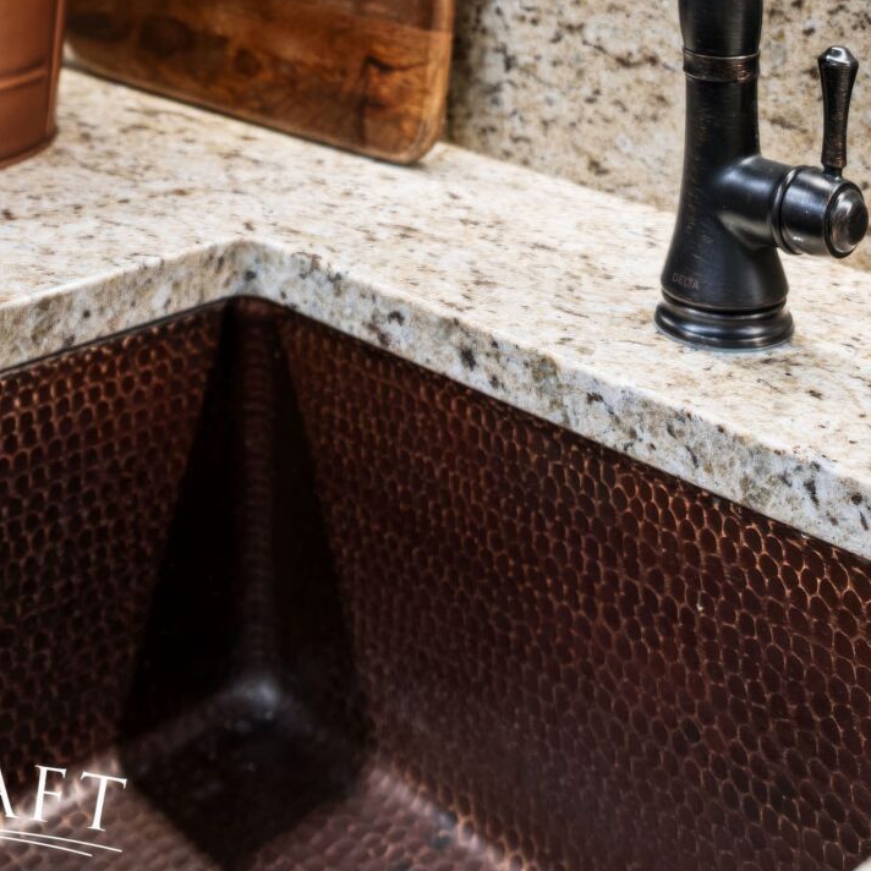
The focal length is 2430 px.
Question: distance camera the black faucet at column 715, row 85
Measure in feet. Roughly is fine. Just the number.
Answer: 4

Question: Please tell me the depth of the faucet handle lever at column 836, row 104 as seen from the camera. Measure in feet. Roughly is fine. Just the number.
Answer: 4

